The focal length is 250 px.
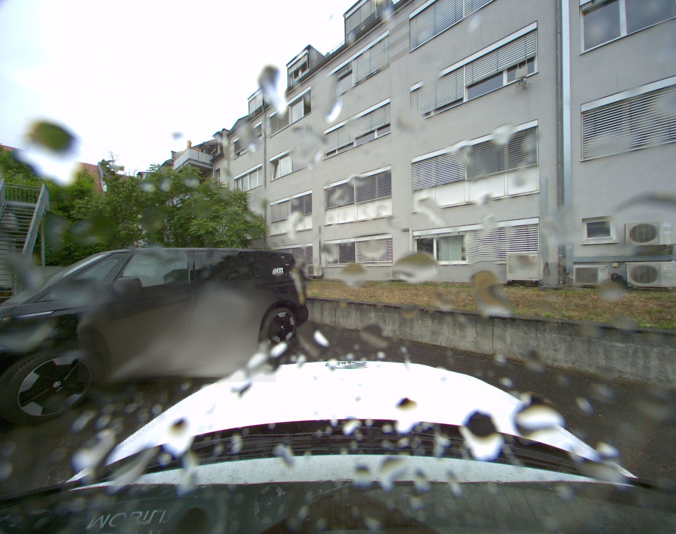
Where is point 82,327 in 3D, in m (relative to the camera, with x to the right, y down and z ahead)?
(-2.93, 0.69, 2.84)

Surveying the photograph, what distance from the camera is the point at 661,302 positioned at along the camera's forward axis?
4589 millimetres

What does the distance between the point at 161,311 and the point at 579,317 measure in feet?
19.5

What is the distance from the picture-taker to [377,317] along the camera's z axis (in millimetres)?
5487

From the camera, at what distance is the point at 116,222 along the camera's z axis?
1291 centimetres

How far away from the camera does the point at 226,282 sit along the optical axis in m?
4.10

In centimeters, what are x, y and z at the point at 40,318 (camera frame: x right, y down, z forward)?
(-319, 55, 267)

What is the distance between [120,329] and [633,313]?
7081 mm

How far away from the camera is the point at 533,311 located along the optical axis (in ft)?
13.5

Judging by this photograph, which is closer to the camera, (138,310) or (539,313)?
(138,310)

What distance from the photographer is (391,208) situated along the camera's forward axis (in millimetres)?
11614

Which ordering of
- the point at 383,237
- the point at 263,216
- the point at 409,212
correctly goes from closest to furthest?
the point at 409,212 → the point at 383,237 → the point at 263,216

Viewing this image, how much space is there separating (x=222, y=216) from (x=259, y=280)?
37.1 ft

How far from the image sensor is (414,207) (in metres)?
10.8

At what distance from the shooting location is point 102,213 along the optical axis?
11.7 m

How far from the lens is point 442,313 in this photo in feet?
15.0

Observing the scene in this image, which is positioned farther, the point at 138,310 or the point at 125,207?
the point at 125,207

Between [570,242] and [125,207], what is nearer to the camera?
[570,242]

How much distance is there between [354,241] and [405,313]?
26.5ft

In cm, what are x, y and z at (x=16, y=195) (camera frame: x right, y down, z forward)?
(-1714, -362, 1328)

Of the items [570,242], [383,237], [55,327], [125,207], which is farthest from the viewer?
[125,207]

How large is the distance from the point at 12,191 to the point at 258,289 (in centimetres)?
1846

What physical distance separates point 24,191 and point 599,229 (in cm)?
2538
